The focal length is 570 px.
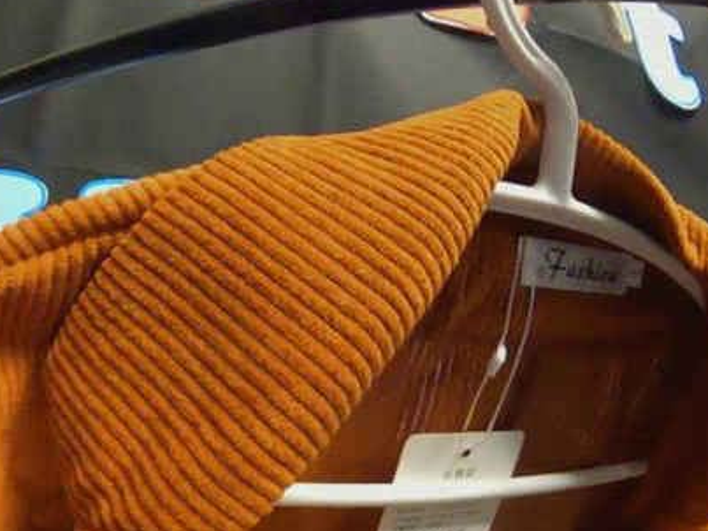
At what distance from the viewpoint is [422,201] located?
4.24 inches

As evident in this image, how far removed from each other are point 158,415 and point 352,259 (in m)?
0.046

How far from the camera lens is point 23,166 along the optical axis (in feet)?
1.937

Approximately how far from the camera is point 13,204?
0.583 meters

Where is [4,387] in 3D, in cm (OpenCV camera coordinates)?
(-7.1, 3.0, 9.7)

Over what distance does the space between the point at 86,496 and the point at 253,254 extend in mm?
60

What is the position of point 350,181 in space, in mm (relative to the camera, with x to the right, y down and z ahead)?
(0, -18, 108)

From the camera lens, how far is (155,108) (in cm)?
63.8

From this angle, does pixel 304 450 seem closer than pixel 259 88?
Yes

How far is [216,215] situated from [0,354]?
0.184 feet

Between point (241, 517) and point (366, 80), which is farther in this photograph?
point (366, 80)

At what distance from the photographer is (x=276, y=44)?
686mm

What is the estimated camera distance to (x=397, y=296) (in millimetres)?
100

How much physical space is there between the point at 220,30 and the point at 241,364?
6.23 inches

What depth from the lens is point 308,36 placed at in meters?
0.698

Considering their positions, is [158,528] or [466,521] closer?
[158,528]

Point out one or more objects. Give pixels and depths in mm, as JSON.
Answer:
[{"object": "orange ribbed sweater", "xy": [257, 310], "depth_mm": 95}, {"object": "black rail", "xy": [327, 2], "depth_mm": 174}]

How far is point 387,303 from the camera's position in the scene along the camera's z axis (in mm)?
100
